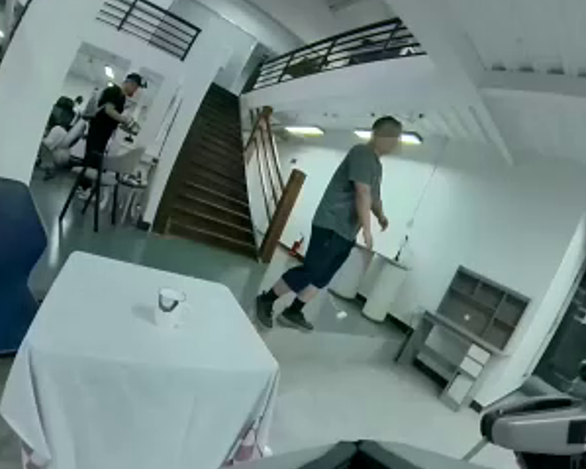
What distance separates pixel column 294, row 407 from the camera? Approximately 167.8 centimetres.
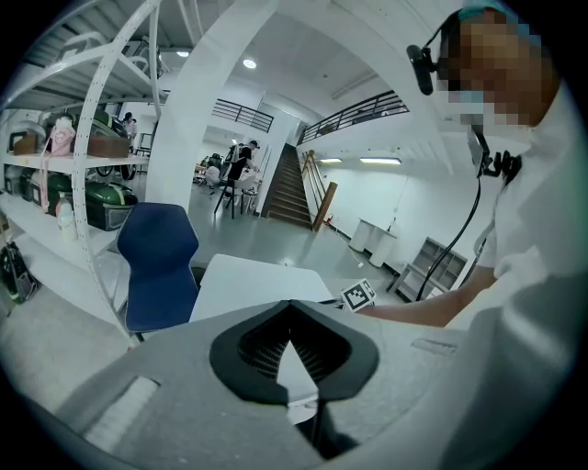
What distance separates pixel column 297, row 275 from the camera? Approximately 78.4 centimetres.
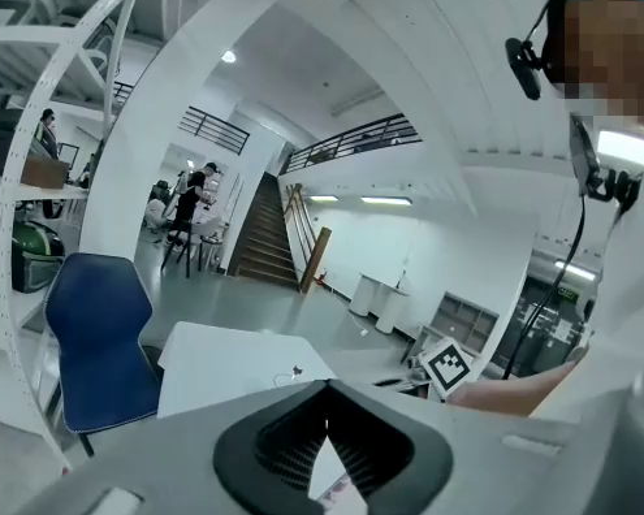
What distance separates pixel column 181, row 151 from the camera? Approximately 510.2 centimetres.
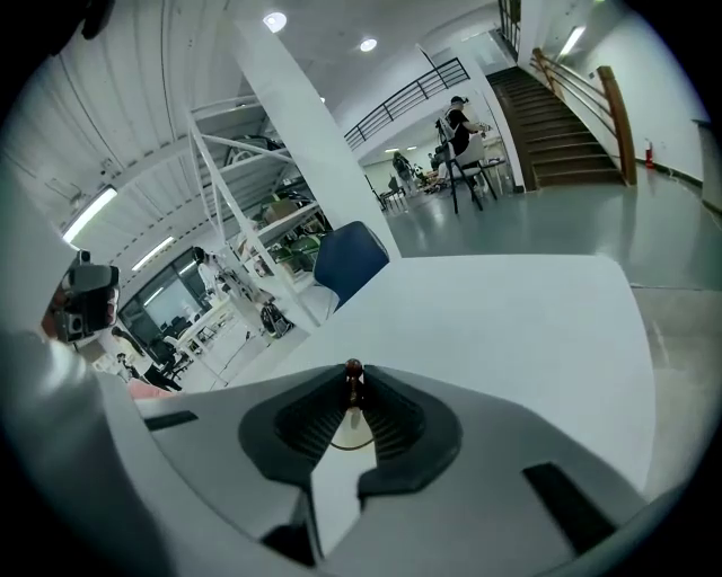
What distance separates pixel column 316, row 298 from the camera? Approximately 202.1 centimetres.
